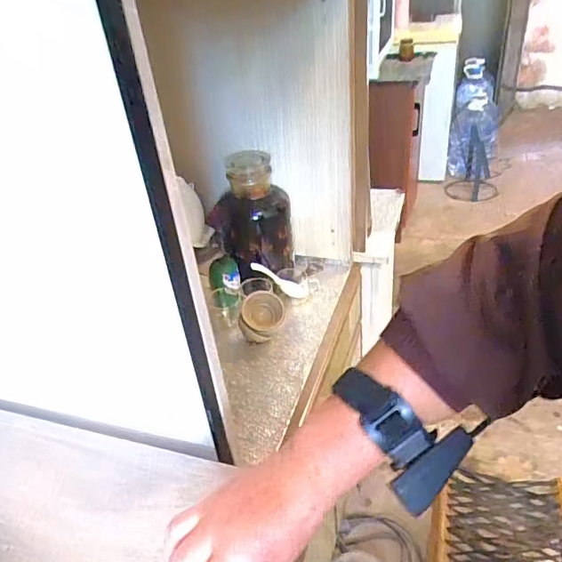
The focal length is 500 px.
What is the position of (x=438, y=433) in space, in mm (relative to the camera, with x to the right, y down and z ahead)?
(117, 113, 371)

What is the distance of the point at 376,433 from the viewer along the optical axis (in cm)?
34.9

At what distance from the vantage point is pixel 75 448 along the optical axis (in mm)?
530

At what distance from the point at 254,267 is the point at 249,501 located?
2.049 feet

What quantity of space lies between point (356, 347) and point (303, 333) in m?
0.252

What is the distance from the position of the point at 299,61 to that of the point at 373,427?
73.2 centimetres

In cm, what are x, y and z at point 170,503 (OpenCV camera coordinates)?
(-10.4, 20.8, 46.7)

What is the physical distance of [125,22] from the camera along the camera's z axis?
0.307 meters

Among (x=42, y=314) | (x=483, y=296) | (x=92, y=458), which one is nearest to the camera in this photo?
(x=483, y=296)

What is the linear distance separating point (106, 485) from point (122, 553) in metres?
0.074

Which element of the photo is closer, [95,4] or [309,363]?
[95,4]

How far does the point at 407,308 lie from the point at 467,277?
0.155ft

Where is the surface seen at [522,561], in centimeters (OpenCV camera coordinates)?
(44.7, 51.9, 92.5)

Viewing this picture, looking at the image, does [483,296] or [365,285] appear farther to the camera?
[365,285]

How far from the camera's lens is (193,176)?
120.2 cm

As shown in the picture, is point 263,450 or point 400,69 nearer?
point 263,450

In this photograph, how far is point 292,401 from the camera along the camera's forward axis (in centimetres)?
79.1

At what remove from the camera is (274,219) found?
958 mm

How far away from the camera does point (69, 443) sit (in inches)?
21.10

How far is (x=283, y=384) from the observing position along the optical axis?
823 mm

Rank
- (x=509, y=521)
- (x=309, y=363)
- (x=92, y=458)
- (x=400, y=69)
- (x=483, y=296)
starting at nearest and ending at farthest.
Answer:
(x=483, y=296) < (x=92, y=458) < (x=309, y=363) < (x=509, y=521) < (x=400, y=69)

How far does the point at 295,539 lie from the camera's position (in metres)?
0.343

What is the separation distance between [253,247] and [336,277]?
195 mm
